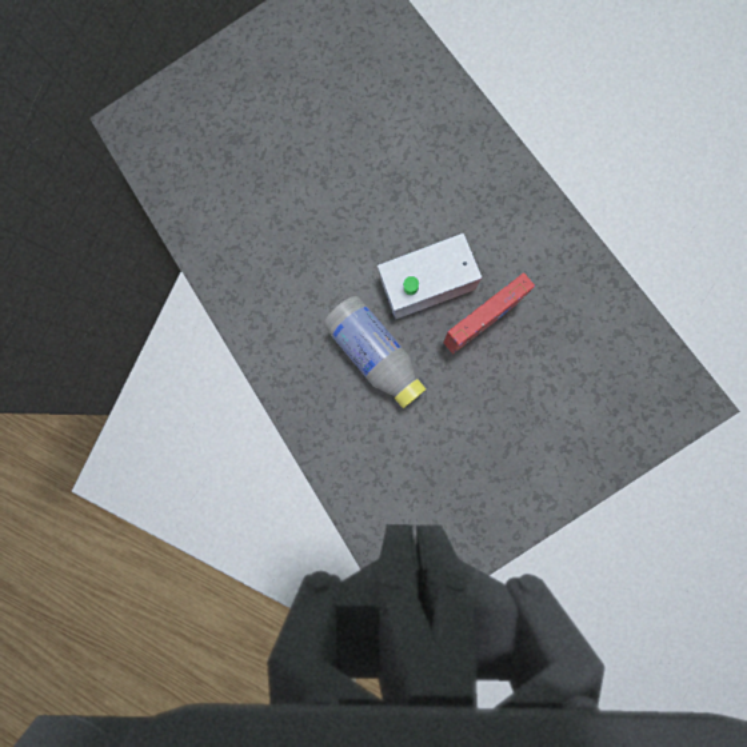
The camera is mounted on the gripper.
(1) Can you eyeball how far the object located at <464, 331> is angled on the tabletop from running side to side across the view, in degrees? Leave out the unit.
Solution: 37
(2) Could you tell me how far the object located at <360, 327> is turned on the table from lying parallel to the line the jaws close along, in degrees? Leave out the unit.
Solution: 50
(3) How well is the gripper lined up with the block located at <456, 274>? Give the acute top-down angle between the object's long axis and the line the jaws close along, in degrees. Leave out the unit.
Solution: 20
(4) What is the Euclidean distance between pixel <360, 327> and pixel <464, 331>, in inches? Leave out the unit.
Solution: 4
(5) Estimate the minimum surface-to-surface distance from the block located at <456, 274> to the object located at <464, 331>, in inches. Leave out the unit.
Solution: 1
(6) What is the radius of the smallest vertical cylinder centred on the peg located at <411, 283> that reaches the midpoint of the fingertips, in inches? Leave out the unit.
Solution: 7
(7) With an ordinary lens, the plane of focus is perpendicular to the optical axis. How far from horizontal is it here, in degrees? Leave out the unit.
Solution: 8
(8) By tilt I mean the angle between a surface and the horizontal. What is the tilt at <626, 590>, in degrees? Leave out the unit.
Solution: 0
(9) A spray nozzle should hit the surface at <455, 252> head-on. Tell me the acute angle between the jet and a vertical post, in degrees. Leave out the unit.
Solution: 0
